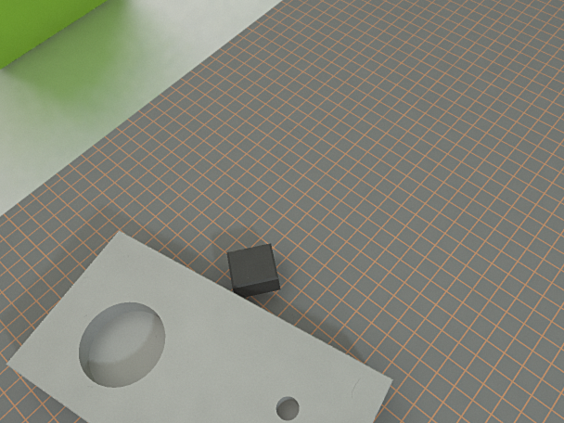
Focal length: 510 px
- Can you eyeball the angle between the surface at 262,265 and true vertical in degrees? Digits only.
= 90
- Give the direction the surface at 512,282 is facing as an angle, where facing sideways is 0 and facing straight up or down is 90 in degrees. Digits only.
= 90
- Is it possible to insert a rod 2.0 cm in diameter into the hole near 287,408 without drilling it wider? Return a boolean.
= false
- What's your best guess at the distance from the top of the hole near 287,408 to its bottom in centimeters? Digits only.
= 0.8
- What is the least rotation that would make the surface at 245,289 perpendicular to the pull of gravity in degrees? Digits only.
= 88
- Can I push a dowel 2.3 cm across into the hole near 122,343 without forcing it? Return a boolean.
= true
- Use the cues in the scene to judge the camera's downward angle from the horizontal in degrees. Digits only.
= 58
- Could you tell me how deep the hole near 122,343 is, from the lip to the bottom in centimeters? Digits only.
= 1.2
